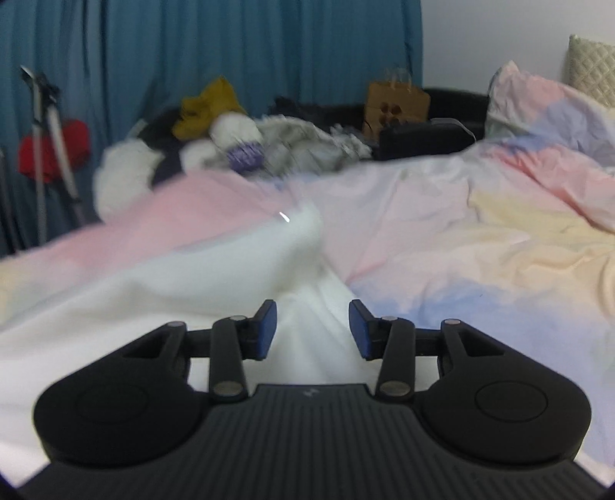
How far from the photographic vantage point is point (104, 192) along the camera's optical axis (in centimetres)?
71.9

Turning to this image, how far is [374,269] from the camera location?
0.252 m

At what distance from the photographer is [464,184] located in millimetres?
394

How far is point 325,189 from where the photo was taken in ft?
1.158

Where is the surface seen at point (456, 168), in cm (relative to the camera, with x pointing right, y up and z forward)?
(24.9, 12.5, 44.5)

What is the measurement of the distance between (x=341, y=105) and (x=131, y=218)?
1326 millimetres

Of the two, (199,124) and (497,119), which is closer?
(497,119)

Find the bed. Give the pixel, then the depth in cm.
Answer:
(479, 230), 27.8 cm

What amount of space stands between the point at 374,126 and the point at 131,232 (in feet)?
4.209

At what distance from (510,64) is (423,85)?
3.193 ft

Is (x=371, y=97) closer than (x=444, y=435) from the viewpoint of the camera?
No

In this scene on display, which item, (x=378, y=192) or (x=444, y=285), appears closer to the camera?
(x=444, y=285)

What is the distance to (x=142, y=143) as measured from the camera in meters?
0.902

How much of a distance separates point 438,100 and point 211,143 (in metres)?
1.089

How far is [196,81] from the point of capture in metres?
1.084

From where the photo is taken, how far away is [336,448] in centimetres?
4.1

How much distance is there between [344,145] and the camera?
1095 mm

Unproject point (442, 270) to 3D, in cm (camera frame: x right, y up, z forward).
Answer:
(12.0, -2.8, 24.7)
